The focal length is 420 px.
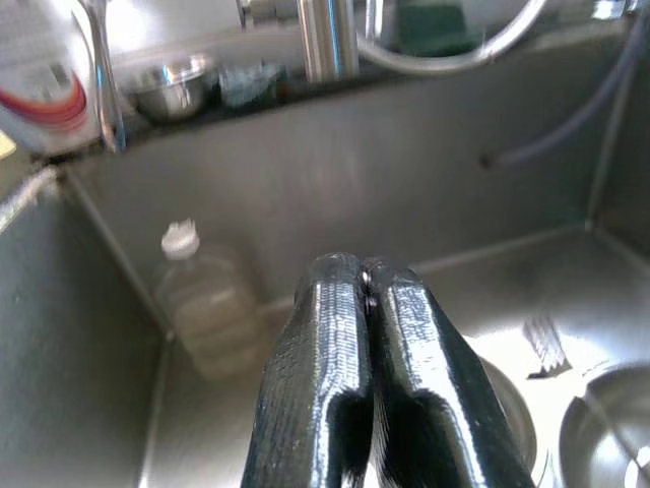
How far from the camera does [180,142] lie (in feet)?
1.074

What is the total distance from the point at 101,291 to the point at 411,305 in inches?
13.16

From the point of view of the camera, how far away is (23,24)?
276mm

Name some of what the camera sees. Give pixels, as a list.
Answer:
- clear plastic bottle [204, 306]

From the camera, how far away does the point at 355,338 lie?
0.063 m

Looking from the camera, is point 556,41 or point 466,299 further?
point 466,299

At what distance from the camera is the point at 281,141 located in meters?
0.344

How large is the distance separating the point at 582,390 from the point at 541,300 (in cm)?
12.7

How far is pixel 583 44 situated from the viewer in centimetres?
35.2

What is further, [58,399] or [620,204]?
[620,204]

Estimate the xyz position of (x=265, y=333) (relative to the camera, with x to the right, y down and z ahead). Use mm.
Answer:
(-62, 88, 403)

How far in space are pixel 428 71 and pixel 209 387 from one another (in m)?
0.340

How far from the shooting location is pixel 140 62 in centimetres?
33.7

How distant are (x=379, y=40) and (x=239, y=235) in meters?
0.214

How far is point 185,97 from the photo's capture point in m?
0.322

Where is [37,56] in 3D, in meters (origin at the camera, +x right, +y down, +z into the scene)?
(-0.206, -0.133, 0.285)

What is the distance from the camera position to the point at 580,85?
370mm

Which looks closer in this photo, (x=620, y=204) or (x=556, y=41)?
(x=556, y=41)
